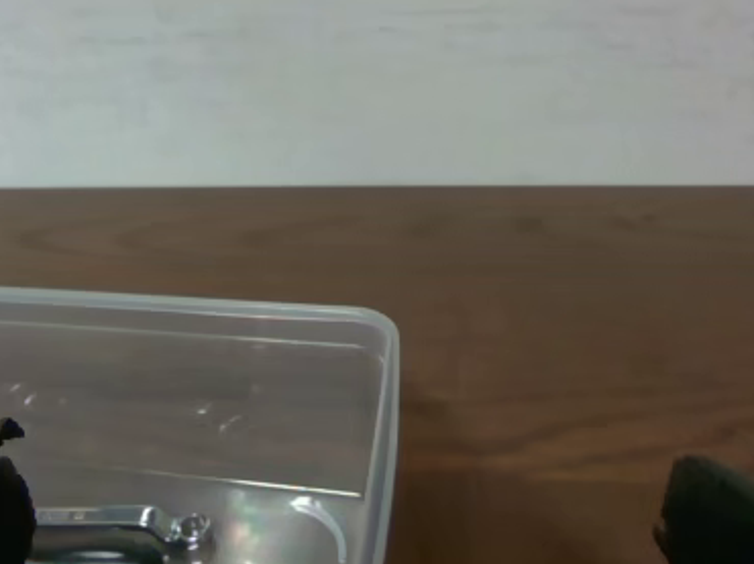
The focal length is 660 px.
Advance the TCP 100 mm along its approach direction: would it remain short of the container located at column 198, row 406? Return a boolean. True
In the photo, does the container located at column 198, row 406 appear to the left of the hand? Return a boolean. True
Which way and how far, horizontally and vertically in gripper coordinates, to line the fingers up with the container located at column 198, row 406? 66 mm to the left / 112 mm down
